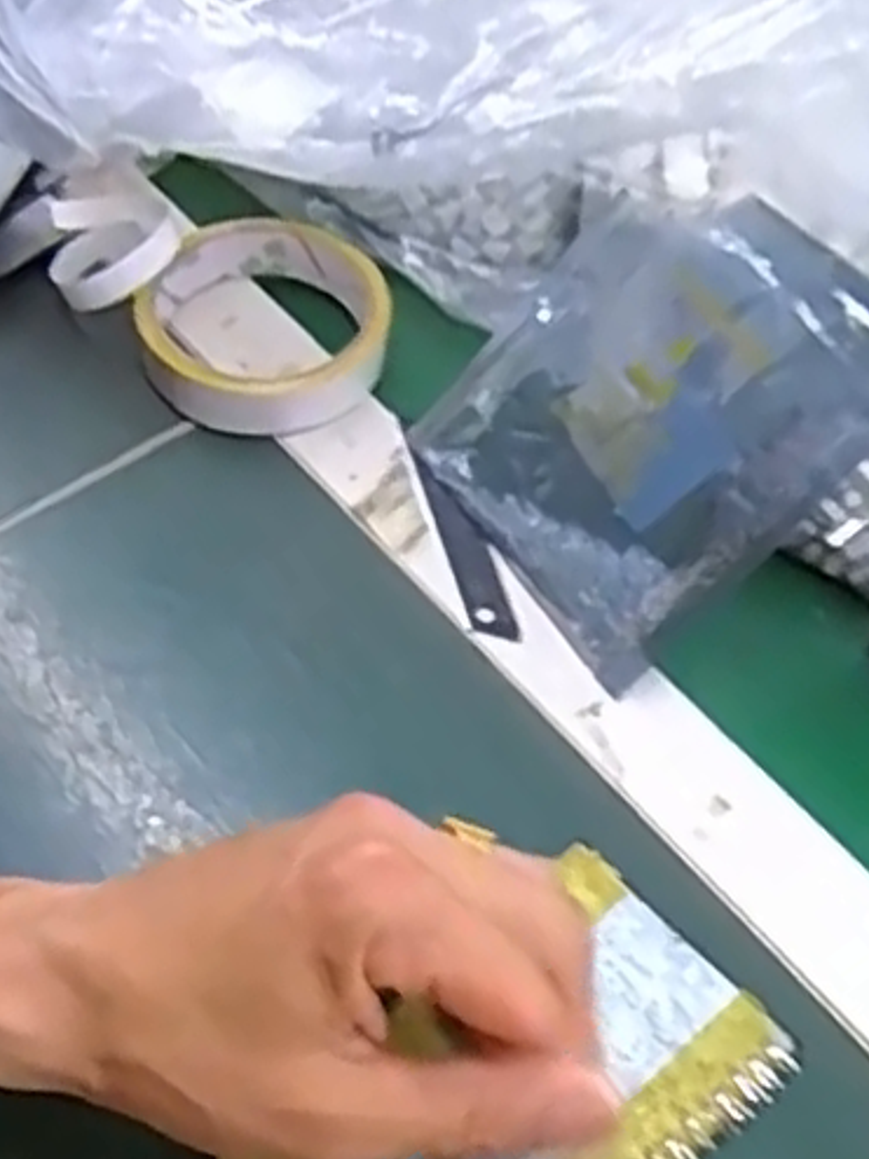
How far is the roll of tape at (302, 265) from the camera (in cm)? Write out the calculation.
Endpoints: (134, 326), (392, 326)
Actual size ≈ 9.5 cm
Size in the image = 392 - 134 = 258 px
Focal length ≈ 1320 px
Distance from the camera = focal length · actual size / size in the image = 1320 · 9.5 / 258 = 48.6 cm
